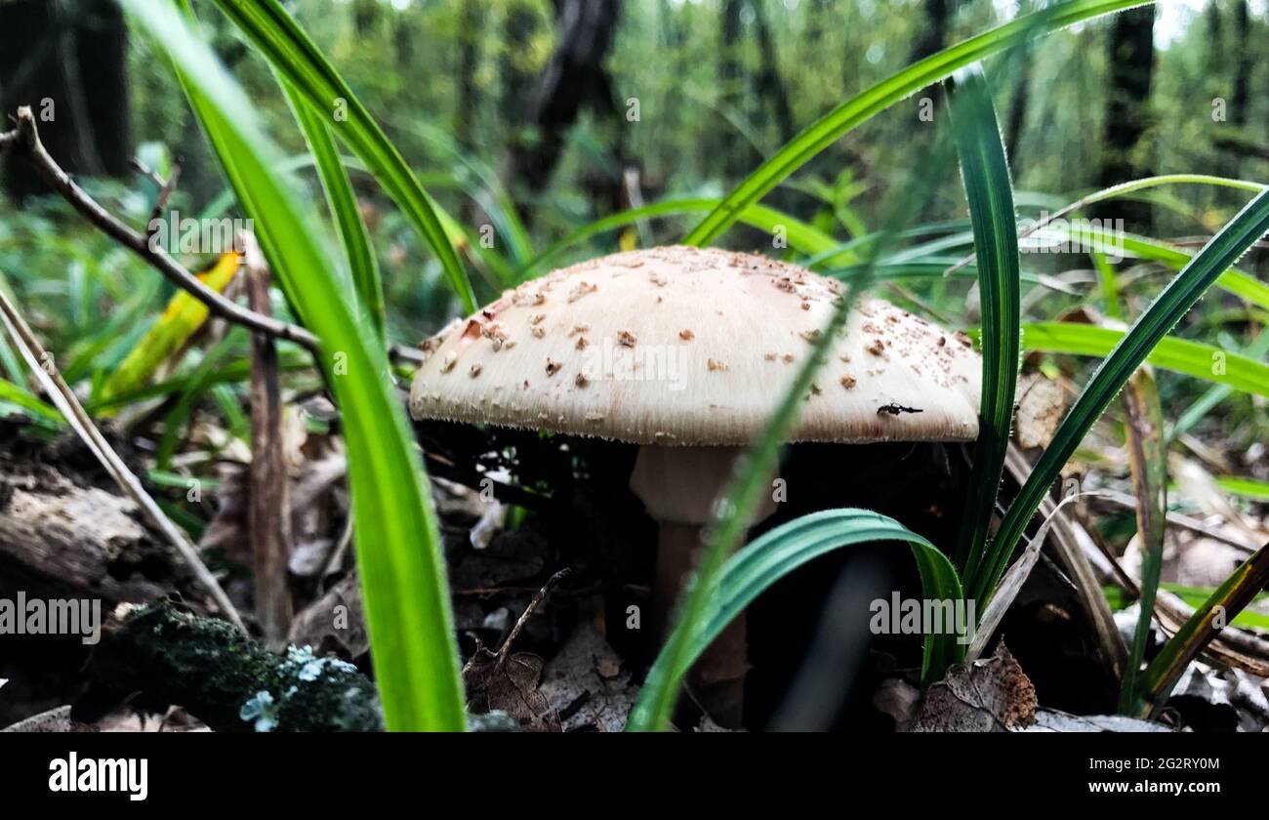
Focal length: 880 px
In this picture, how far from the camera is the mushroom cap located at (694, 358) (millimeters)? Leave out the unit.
151

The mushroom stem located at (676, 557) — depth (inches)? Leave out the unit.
7.8

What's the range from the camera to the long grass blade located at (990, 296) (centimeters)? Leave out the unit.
15.4

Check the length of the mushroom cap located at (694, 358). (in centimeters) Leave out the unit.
9.8

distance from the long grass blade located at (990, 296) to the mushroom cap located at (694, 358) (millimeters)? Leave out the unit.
53

